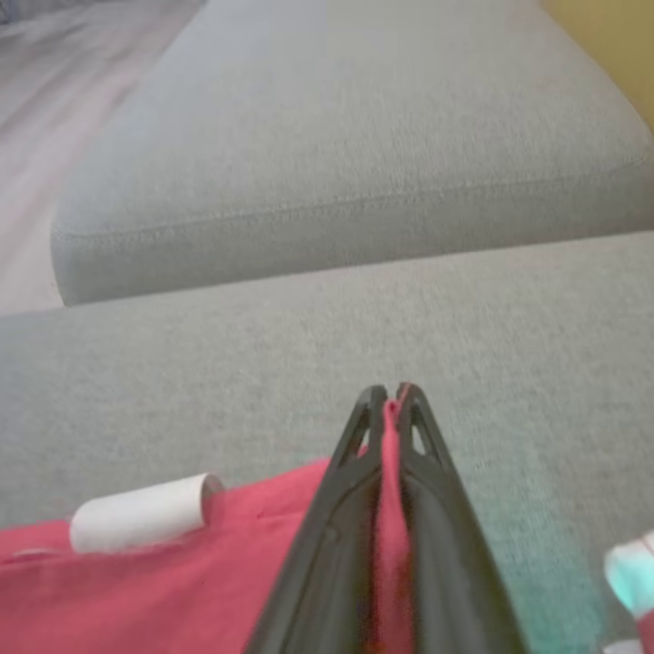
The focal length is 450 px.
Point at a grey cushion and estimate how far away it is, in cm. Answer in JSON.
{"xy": [346, 133], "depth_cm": 36.6}
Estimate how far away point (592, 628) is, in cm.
11.6
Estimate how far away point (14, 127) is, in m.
1.452
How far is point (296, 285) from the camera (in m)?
0.252
